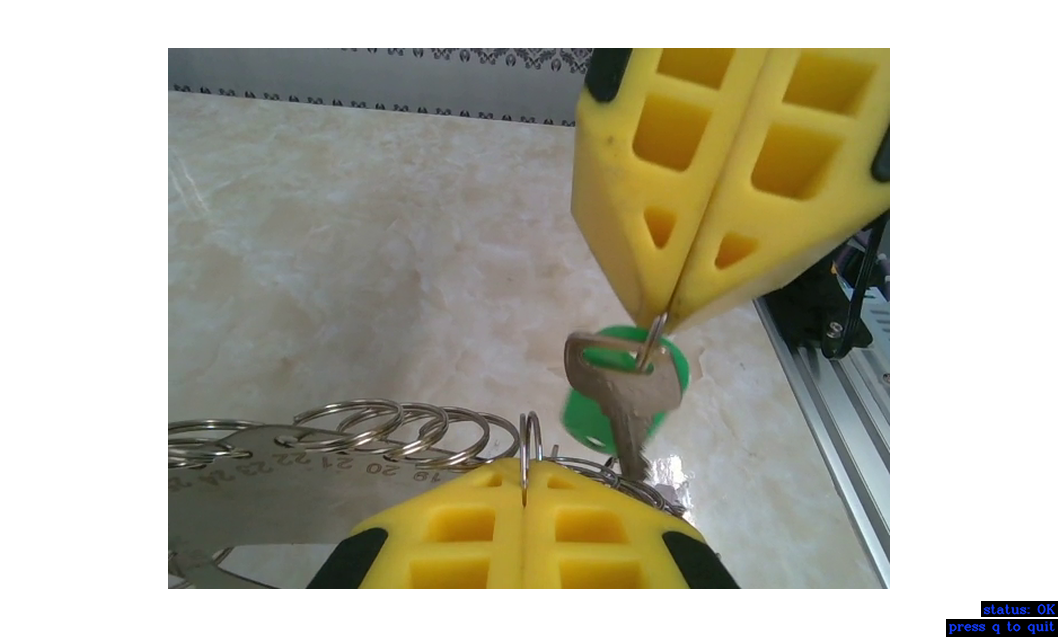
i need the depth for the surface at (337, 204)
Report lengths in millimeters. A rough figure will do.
417 millimeters

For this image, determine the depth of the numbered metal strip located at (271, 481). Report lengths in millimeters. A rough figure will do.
107 millimeters

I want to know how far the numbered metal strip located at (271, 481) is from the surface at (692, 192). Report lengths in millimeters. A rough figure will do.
112 millimeters

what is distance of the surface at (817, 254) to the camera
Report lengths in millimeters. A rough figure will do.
70 millimeters

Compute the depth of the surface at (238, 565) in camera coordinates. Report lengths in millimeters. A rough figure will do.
221 millimeters

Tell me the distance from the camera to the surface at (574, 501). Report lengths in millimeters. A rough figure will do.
73 millimeters

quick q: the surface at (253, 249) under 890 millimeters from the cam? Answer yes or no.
yes

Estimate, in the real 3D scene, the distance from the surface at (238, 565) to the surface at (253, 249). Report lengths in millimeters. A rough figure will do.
250 millimeters

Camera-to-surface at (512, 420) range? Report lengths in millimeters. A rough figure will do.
287 millimeters

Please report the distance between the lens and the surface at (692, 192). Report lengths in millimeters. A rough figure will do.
69 millimeters

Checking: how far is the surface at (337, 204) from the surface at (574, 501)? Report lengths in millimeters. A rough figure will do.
415 millimeters

